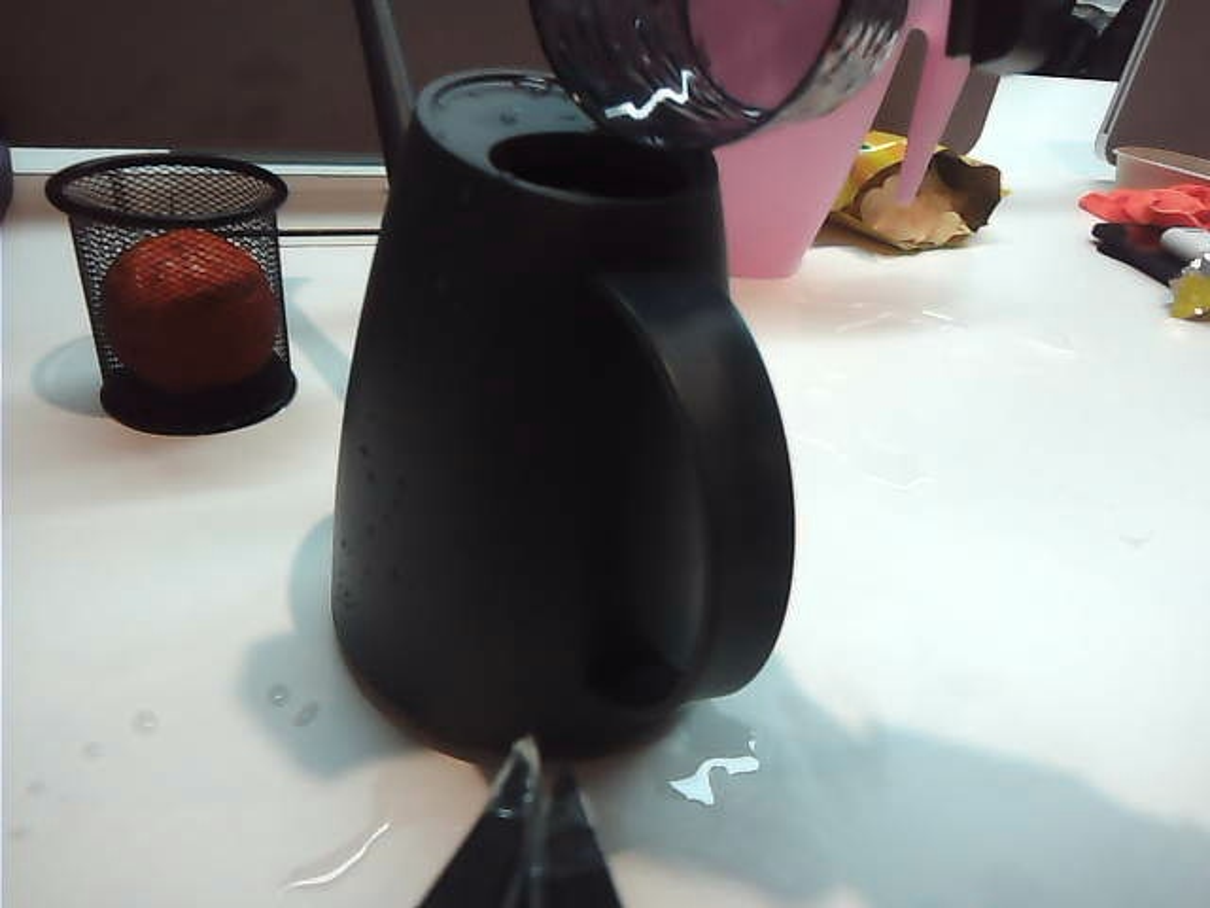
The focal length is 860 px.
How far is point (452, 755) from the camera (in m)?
0.260
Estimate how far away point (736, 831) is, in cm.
25.1
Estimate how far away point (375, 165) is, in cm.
71.0
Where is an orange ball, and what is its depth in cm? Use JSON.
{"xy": [191, 303], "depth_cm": 35.6}
